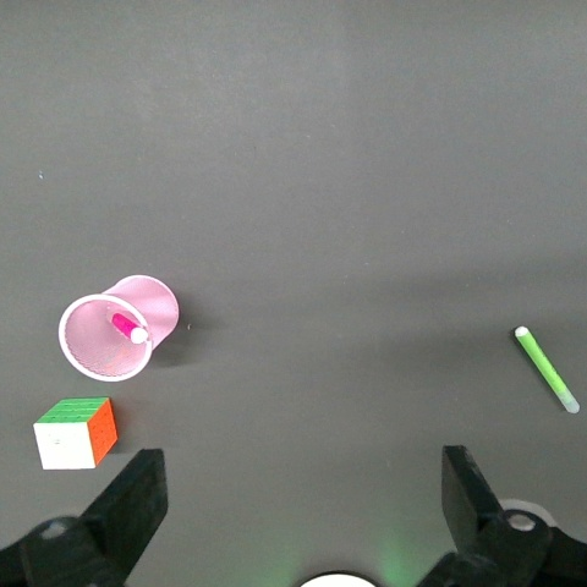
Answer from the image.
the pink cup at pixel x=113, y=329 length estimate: 4.9 inches
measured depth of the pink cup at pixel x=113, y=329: 20.7 inches
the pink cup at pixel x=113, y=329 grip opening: 3.3 inches
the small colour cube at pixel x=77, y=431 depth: 20.6 inches
